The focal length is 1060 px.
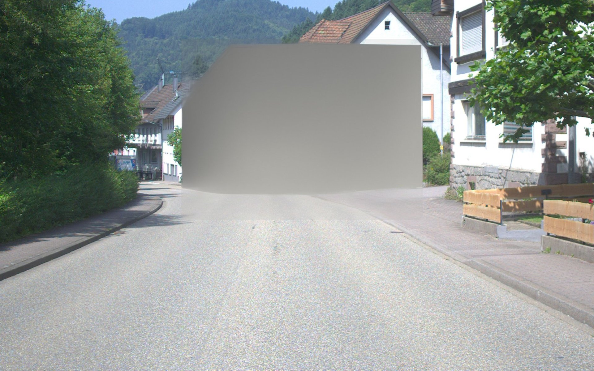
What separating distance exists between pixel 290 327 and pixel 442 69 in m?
60.5

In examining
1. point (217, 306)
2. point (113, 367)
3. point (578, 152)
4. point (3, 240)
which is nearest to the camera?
point (113, 367)

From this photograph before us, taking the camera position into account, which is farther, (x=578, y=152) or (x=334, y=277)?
(x=578, y=152)

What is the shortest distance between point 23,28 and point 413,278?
1421cm

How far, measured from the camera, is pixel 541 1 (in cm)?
2082

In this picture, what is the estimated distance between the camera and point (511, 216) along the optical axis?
21.1m

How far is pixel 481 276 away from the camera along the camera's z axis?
50.4 ft

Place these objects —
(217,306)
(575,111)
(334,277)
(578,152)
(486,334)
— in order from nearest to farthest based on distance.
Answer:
(486,334) < (217,306) < (334,277) < (575,111) < (578,152)

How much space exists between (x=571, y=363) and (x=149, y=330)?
12.8 feet

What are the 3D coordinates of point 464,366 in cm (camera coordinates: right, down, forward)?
(132, 143, 825)

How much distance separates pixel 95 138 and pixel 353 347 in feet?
125

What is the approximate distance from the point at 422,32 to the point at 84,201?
4367 cm

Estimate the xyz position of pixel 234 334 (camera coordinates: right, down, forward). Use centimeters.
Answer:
(-55, 138, 966)

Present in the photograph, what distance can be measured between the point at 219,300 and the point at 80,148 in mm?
34423

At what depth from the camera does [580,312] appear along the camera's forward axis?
1097 centimetres

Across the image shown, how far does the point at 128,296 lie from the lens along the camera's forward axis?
12.9 meters

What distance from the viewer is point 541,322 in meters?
10.7

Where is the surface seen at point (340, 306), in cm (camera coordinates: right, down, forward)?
(51, 137, 1173)

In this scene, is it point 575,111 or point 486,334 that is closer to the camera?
point 486,334

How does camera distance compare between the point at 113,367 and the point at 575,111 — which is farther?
the point at 575,111

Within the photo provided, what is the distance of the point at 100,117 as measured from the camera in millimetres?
43667

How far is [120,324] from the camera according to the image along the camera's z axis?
10570mm

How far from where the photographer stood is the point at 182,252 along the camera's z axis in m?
19.4
